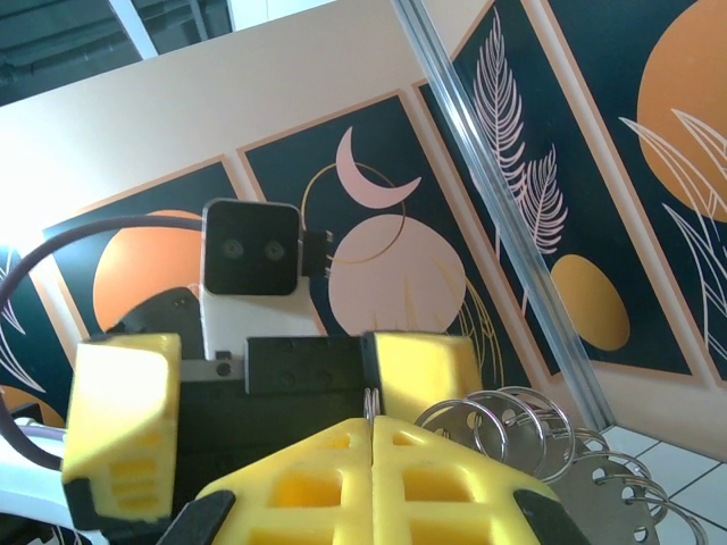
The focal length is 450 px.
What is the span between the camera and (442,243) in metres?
0.838

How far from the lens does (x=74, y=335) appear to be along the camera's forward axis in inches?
28.13

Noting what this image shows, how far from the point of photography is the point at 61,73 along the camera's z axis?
235.5 centimetres

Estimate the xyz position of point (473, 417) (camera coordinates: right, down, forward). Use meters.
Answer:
(0.031, 0.039, 0.126)

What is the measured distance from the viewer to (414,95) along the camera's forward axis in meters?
0.845

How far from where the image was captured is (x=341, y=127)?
81.8 cm

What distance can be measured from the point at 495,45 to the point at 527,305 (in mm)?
459

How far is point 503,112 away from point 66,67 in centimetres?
256.3

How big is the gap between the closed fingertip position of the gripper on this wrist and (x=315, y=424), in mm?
95

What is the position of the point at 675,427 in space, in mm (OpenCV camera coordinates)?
(485, 234, 690)

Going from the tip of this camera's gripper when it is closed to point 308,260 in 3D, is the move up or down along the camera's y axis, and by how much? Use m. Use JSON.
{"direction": "up", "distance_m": 0.042}

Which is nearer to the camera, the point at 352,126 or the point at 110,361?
the point at 110,361

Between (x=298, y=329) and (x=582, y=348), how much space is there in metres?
0.775

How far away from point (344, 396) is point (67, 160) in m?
0.753

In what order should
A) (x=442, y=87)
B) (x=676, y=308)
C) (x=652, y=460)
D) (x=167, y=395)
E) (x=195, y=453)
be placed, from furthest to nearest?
(x=442, y=87) > (x=652, y=460) > (x=676, y=308) > (x=195, y=453) > (x=167, y=395)

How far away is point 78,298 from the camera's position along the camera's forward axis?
71.9 centimetres

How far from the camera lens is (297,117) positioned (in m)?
0.804

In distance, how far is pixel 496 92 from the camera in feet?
2.453

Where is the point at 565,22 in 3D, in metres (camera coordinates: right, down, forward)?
(0.258, -0.326, 0.567)

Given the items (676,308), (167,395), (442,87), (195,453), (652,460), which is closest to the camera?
(167,395)

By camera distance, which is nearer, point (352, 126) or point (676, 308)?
point (676, 308)

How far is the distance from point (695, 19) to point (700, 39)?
1.9 cm

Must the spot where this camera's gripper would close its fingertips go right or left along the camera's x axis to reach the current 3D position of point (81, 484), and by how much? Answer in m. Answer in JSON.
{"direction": "left", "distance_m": 0.069}

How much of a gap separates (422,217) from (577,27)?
379 mm

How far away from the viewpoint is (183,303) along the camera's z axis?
262 mm

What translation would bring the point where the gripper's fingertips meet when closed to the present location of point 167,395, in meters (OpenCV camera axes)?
(-0.046, -0.008, 0.008)

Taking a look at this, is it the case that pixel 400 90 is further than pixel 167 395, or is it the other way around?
pixel 400 90
